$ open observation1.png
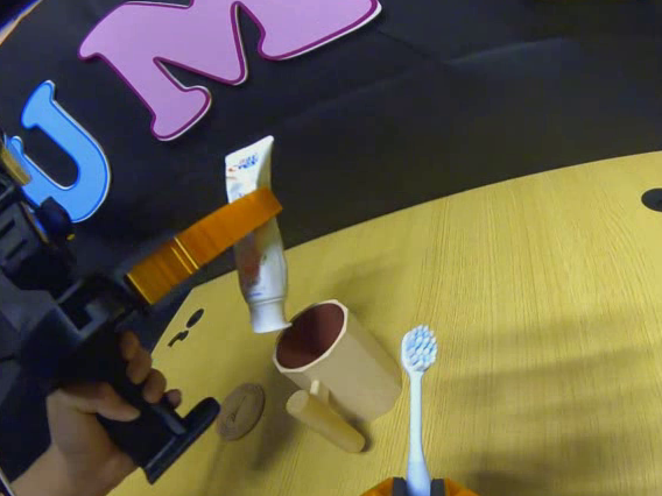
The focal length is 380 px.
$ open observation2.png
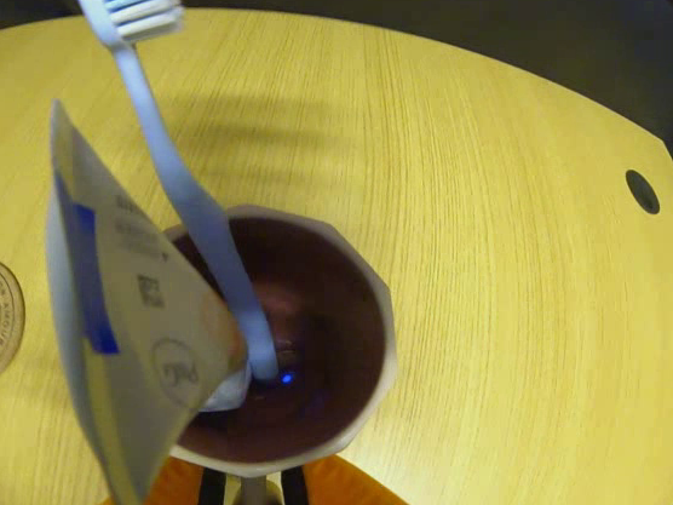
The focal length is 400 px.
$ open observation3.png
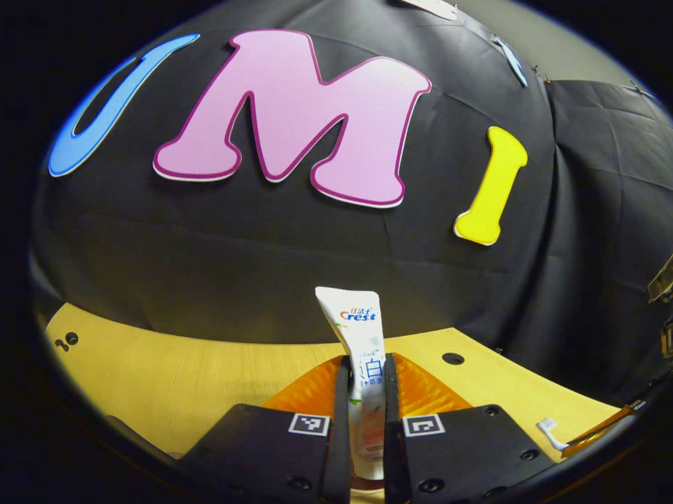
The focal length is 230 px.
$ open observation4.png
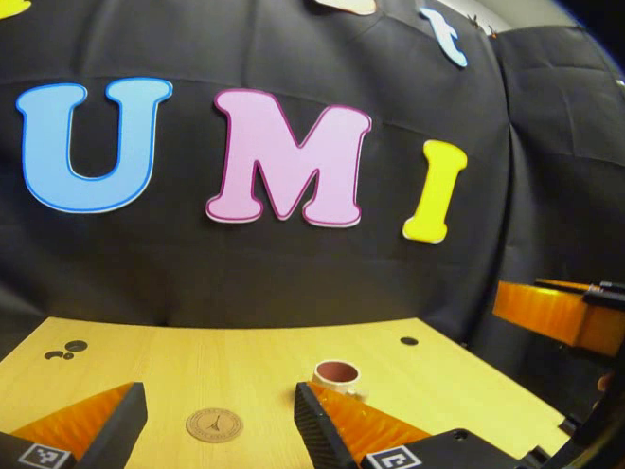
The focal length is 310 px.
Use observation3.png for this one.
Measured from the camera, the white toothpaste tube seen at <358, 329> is thirteen centimetres away.
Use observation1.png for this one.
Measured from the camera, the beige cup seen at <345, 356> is twenty-eight centimetres away.
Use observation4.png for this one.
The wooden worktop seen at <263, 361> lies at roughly fifty-seven centimetres from the camera.
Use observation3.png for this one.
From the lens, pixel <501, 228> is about forty-four centimetres away.
